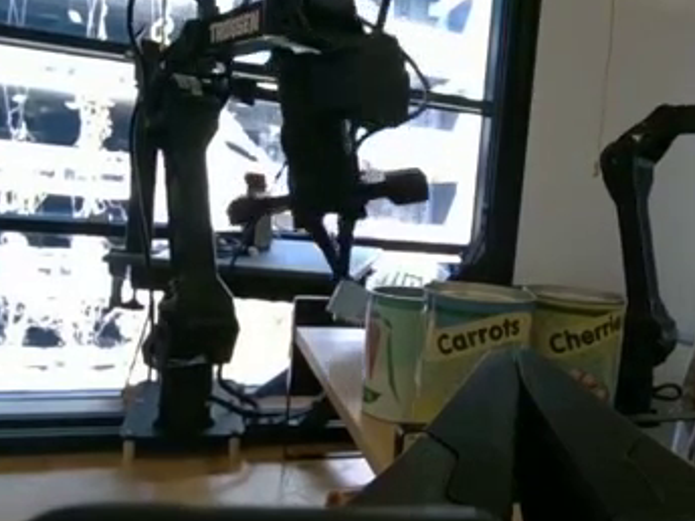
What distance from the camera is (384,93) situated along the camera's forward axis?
54.7 cm

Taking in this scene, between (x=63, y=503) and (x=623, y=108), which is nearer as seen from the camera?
(x=63, y=503)

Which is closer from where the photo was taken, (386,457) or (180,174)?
(386,457)

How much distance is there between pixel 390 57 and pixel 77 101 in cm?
249.7

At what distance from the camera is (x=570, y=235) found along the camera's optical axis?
257.5 centimetres

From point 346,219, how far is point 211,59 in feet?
0.812

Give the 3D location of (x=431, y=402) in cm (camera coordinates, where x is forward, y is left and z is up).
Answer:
(36.8, -4.8, -8.1)

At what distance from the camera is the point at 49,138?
9.047 feet

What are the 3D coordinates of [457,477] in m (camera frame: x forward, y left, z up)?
(0.062, -0.011, -0.021)

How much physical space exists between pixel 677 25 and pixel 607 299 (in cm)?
262.7

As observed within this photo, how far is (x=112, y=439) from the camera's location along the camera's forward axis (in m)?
0.752

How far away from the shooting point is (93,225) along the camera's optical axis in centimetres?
281.1

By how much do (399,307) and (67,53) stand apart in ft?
8.731

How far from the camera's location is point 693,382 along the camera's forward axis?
1.535 meters

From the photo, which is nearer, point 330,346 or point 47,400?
point 330,346

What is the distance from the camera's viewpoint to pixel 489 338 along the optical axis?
1.152 ft

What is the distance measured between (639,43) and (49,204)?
96.48 inches

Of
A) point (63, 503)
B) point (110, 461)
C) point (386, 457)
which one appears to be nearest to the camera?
point (386, 457)

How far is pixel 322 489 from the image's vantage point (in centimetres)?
67.3

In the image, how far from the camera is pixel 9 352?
9.222ft

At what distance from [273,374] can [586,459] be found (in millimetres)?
946

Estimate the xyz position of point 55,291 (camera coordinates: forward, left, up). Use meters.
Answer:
(2.812, 1.149, -0.126)

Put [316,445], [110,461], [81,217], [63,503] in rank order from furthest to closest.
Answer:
[81,217], [316,445], [110,461], [63,503]
